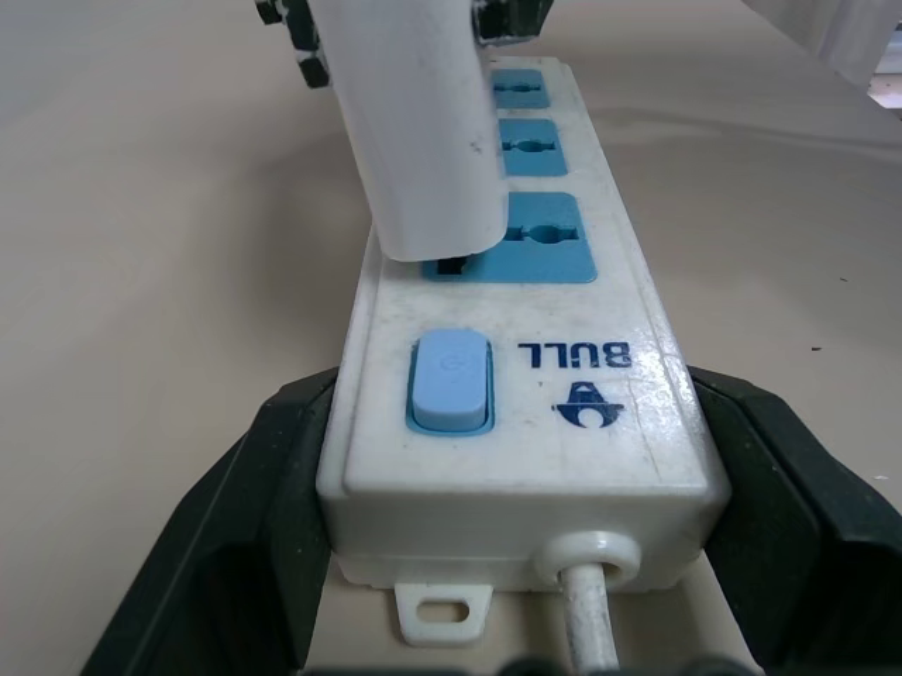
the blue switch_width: 0.5in
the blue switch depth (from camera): 3.2in
